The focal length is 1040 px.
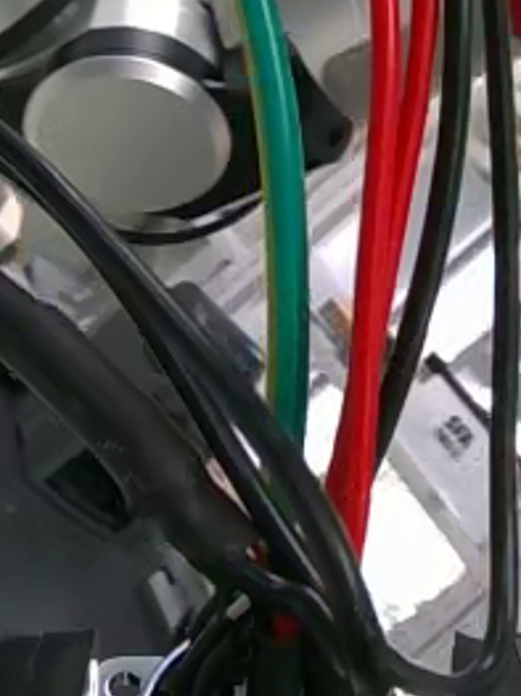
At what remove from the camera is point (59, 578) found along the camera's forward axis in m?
2.540

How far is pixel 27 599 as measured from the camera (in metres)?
2.343

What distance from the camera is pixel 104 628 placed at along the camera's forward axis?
8.419 ft

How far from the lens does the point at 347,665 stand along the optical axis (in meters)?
0.096
